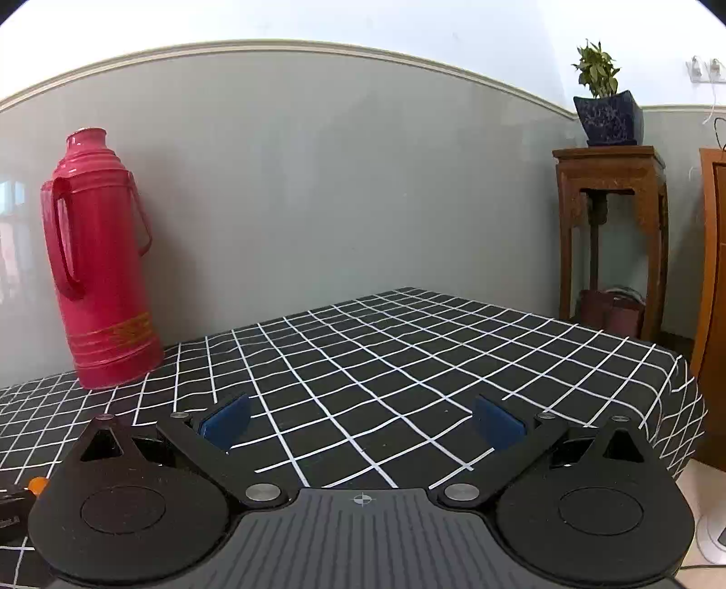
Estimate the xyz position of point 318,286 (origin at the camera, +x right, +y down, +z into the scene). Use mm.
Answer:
(-83, -51, 630)

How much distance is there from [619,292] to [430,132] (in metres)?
0.849

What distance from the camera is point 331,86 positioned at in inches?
22.37

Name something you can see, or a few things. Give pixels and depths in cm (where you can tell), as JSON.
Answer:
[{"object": "wooden stand", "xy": [653, 260]}, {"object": "potted plant", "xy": [606, 107], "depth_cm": 64.8}]

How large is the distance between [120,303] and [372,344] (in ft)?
1.110

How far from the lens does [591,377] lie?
26.6cm

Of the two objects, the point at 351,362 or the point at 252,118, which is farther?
the point at 252,118

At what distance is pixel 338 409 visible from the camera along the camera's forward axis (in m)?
0.287

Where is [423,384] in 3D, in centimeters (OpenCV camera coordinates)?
(5.7, 6.7, 31.3)

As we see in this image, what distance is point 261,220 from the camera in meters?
0.560

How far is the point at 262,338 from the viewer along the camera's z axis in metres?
0.490

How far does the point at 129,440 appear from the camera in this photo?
0.214ft

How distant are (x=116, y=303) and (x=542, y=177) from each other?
115.6cm

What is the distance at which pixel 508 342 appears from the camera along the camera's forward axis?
0.378 m

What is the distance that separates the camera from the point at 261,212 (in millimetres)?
557

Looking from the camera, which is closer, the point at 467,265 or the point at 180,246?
the point at 180,246

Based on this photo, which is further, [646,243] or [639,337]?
[646,243]

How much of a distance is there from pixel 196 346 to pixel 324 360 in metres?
0.230
